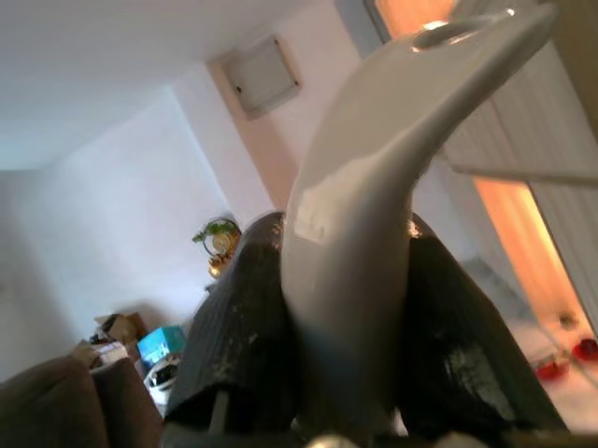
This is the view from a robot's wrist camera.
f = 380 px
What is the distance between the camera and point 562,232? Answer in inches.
37.2in
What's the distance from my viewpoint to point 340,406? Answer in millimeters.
63mm
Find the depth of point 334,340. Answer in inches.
2.4in
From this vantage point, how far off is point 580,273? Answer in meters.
0.958m
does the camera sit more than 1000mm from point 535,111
No
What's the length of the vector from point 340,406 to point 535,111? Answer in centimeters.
90.7cm
